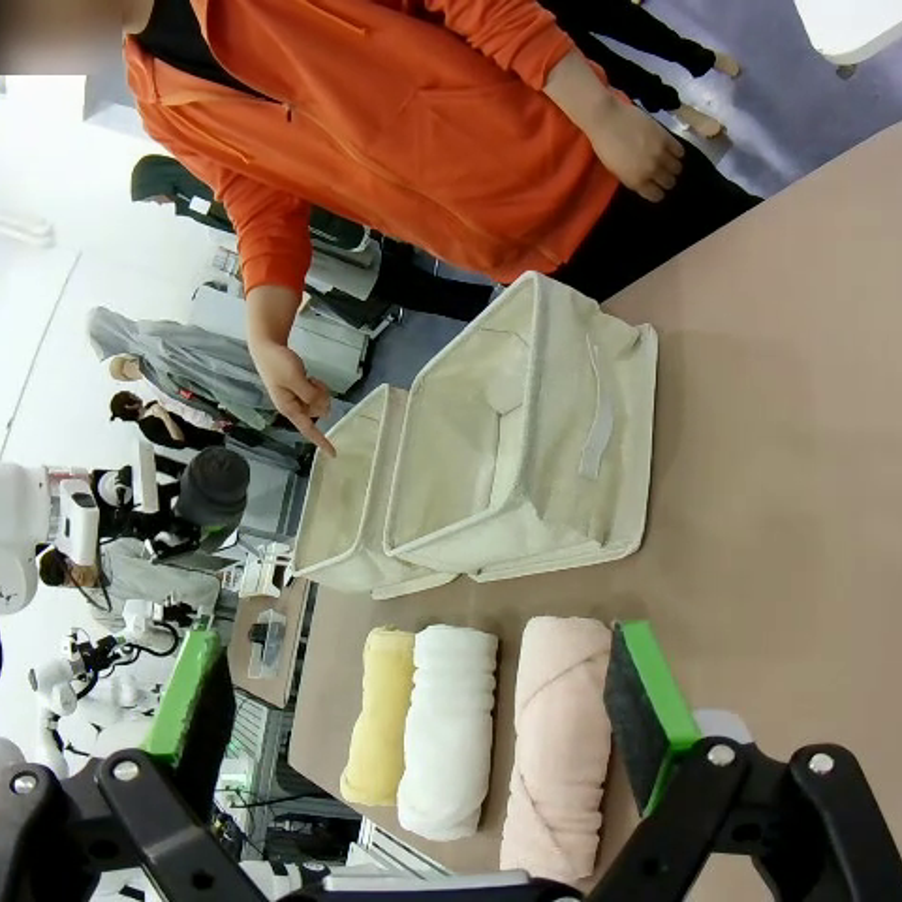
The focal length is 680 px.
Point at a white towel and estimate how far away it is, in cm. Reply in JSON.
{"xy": [450, 724], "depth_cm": 61.1}
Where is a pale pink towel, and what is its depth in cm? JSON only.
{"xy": [562, 724], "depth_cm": 47.3}
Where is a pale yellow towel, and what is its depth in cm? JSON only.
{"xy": [374, 769], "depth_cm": 72.4}
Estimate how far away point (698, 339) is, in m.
0.54
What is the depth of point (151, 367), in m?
2.78
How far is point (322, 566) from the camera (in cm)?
86.6
